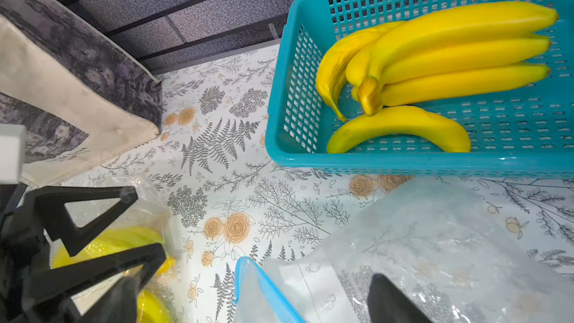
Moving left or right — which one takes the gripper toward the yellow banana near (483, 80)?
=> Right
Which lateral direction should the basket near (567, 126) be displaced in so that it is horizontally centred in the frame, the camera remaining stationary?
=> Left
